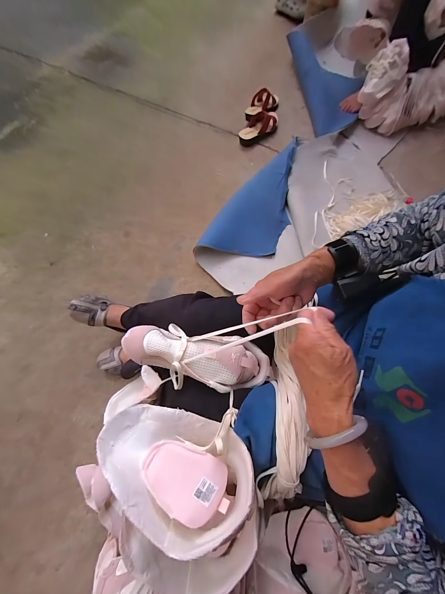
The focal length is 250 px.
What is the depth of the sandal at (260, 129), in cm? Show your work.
Edges: (238, 138), (277, 116)
True size ≈ 20.1 cm
Size in the image = √((277 - 238)² + (138 - 116)²) = 45 px
Distance = focal length × true size / size in the image = 250 × 20.1 / 45 = 111.7 cm
